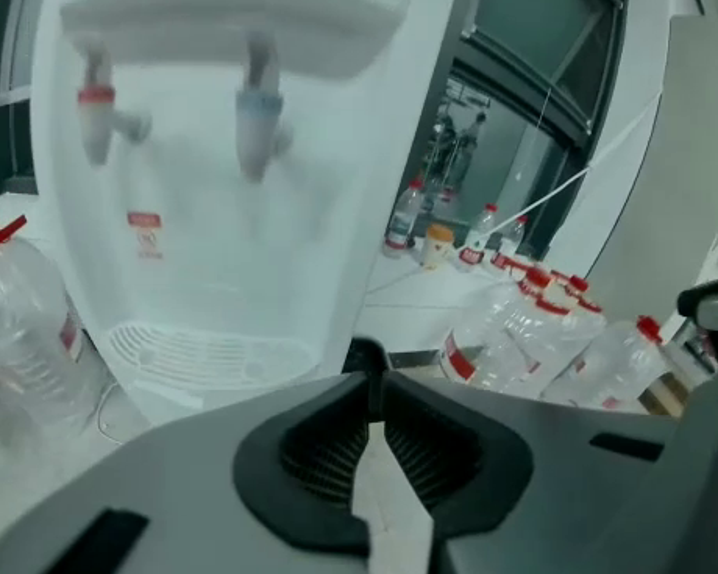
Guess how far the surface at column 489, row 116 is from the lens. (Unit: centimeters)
Roughly 80.1cm.
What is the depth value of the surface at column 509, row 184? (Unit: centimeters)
Roughly 106.8cm.
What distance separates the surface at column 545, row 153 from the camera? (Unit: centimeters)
Roughly 95.7cm.
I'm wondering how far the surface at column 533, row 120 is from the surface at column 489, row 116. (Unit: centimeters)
Roughly 23.7cm.
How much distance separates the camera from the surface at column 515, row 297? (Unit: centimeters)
Roughly 53.6cm.
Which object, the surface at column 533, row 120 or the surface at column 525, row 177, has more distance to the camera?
The surface at column 525, row 177.
